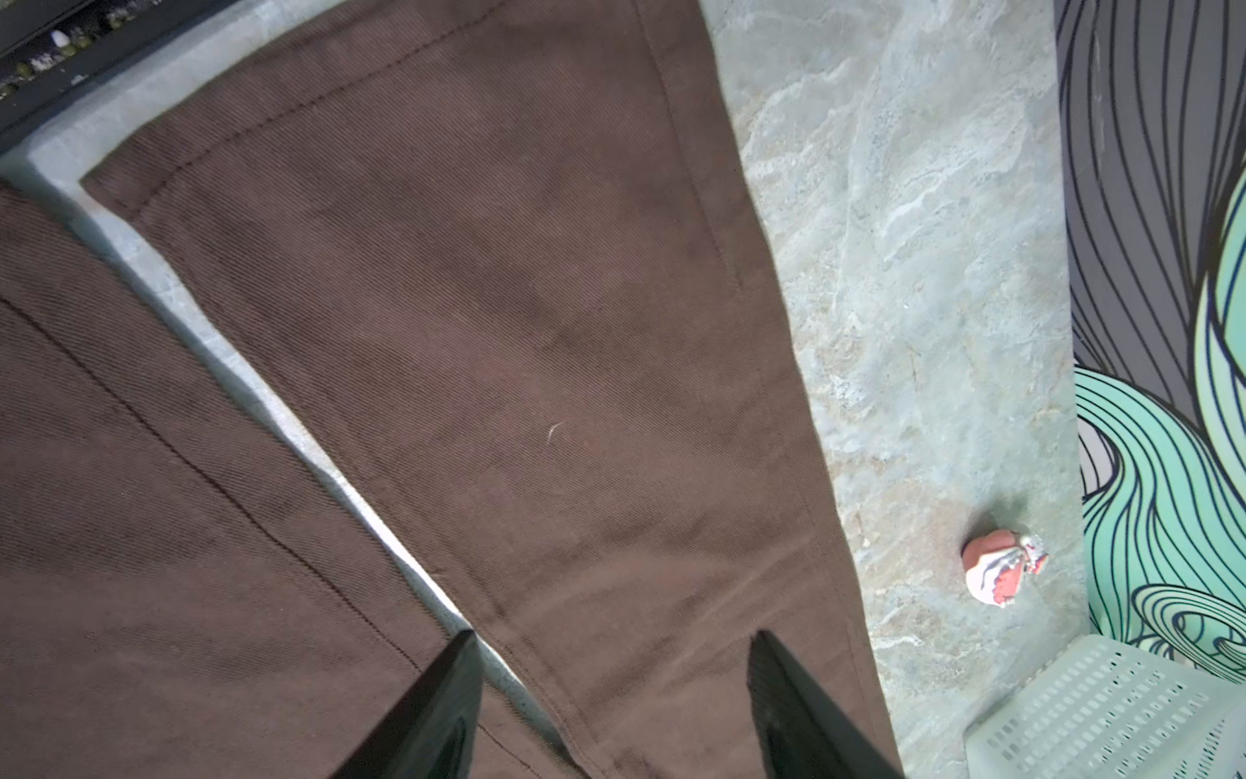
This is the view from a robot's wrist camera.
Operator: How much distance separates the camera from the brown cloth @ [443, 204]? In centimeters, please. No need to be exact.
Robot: Maybe 17 cm.
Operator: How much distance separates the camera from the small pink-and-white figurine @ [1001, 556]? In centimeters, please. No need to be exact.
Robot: Maybe 33 cm.
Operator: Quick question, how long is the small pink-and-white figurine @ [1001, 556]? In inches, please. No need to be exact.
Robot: It's 2 in long.
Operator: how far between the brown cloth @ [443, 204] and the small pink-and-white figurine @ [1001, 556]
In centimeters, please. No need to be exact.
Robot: Roughly 43 cm.
